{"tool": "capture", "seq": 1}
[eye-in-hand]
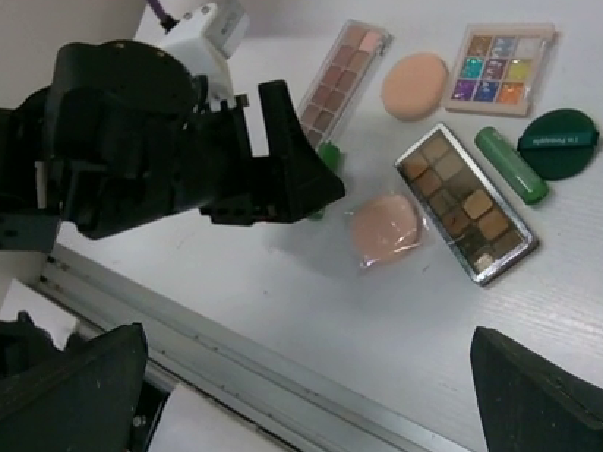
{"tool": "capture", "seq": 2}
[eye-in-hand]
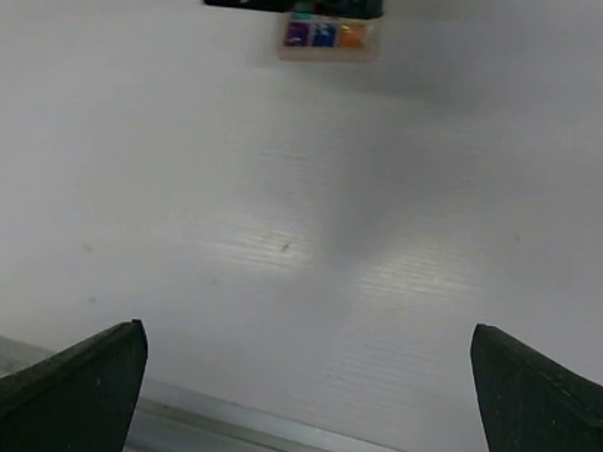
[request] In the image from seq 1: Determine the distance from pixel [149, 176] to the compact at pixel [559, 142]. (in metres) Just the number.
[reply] 0.270
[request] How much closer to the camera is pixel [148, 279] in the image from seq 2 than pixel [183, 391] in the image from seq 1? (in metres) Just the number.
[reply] 0.125
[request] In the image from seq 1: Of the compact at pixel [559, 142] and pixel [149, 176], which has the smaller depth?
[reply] pixel [149, 176]
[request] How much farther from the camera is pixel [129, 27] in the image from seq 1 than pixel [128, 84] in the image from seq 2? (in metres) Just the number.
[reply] 0.412
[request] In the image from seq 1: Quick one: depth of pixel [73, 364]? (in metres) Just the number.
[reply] 0.112
